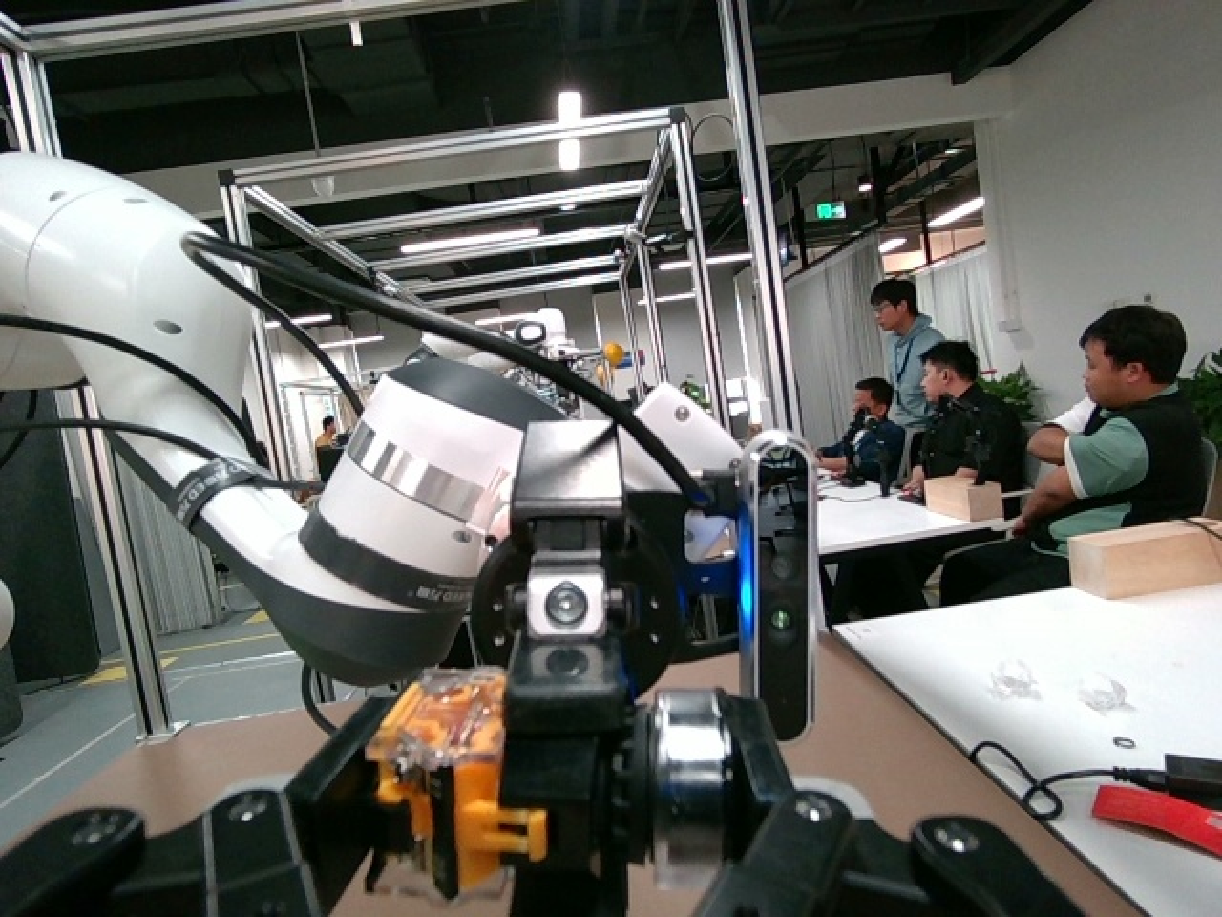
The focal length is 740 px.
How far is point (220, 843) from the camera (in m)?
0.105
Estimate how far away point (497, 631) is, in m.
0.209
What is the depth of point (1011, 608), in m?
1.275
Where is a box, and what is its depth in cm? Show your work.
Position in the image: (1159, 554)
Endpoints: (1141, 525), (1151, 593)
Span in the image = sqrt((1151 - 1141)**2 + (593 - 525)**2) = 69 px
Actual span ~ 11.6 cm
Depth = focal length * actual span / span in the image = 740 * 11.6 / 69 = 124.4 cm
